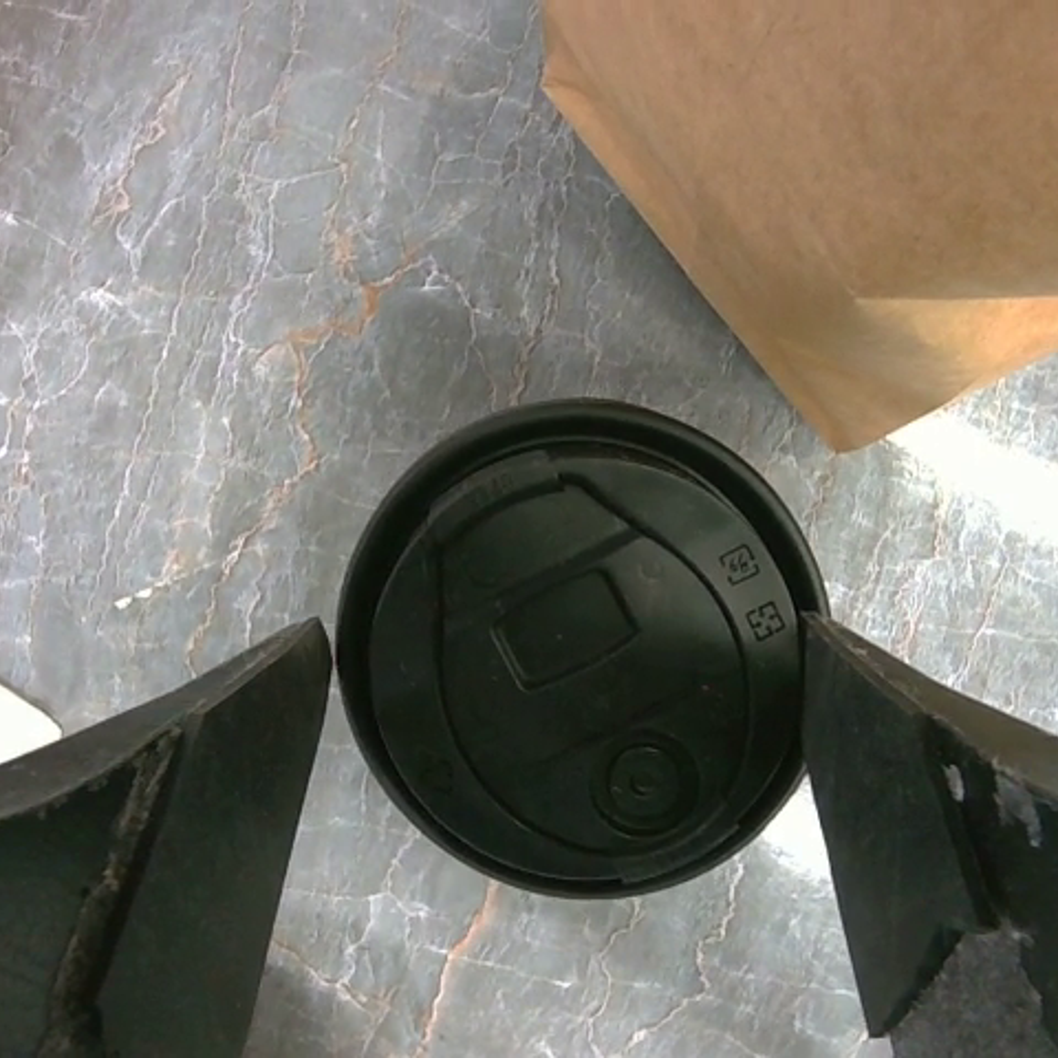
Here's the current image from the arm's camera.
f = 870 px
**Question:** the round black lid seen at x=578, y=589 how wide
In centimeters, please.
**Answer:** About 7.9 cm.

